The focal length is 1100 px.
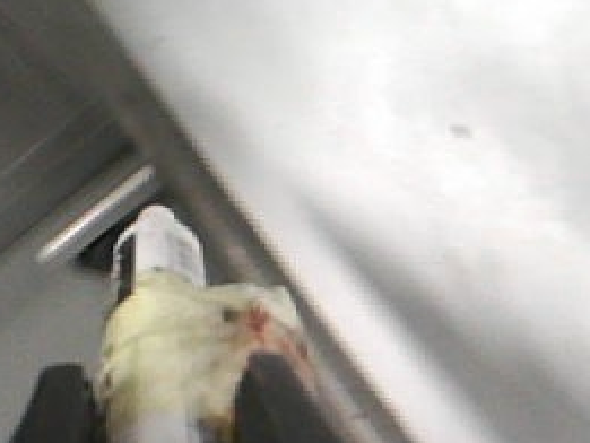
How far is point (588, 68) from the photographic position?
0.665 ft

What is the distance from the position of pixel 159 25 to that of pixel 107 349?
0.750ft

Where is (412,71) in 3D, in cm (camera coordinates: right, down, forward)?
(2.5, -3.2, 24.1)

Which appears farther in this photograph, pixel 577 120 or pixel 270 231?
pixel 270 231

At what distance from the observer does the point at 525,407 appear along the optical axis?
0.24 metres

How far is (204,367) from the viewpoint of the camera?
11.3cm

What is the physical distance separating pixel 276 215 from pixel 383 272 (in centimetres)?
4.4

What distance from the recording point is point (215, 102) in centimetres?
31.5

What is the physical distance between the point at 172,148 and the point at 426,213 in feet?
0.37

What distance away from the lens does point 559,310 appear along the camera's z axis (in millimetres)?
222

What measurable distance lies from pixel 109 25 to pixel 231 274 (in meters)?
0.10

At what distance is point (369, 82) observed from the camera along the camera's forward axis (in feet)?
0.83

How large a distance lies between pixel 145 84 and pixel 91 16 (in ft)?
0.14

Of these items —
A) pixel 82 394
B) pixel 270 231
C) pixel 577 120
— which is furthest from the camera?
pixel 270 231

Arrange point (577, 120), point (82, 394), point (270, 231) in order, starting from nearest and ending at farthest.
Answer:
point (82, 394) → point (577, 120) → point (270, 231)

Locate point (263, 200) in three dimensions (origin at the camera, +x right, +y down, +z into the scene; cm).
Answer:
(-0.9, -0.6, 30.3)

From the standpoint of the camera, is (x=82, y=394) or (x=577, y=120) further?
(x=577, y=120)

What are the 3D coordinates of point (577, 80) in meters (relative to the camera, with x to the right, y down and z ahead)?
(0.050, -0.026, 0.205)

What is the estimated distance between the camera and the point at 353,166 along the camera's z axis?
26.6cm

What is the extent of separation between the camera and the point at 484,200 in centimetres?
23.1

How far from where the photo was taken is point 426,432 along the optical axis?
0.27m

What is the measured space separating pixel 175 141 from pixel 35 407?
0.784 feet
